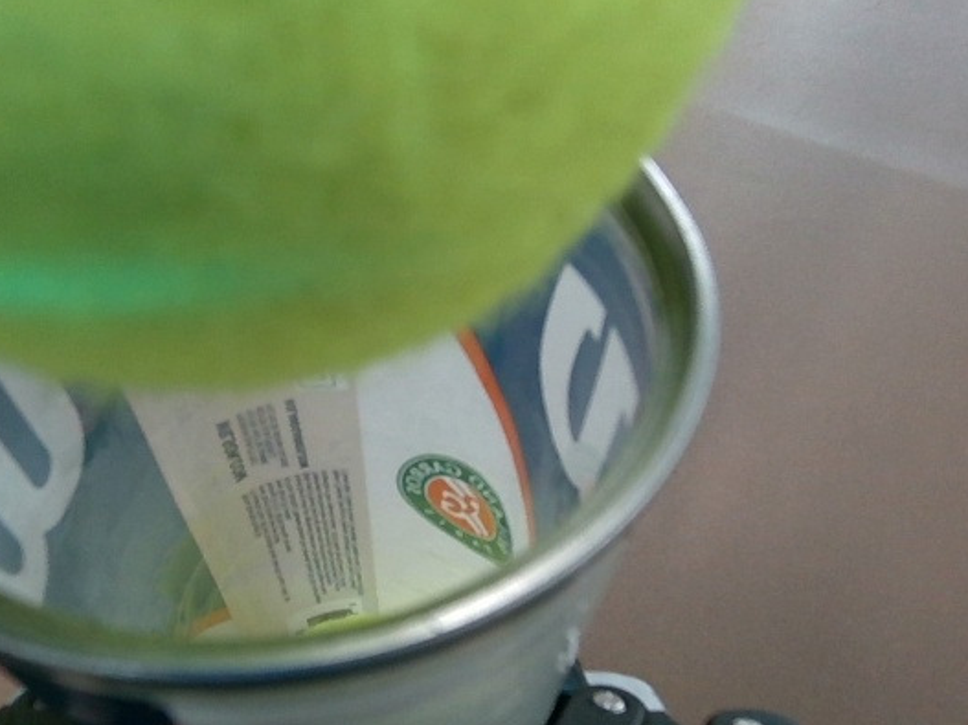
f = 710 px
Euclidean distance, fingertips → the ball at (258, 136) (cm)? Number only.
12.0
